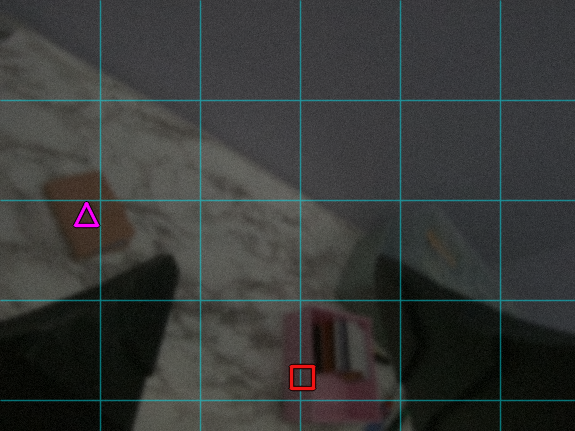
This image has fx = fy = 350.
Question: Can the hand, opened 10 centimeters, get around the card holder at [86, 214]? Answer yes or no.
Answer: Yes.

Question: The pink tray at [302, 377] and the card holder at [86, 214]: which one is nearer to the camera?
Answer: The card holder.

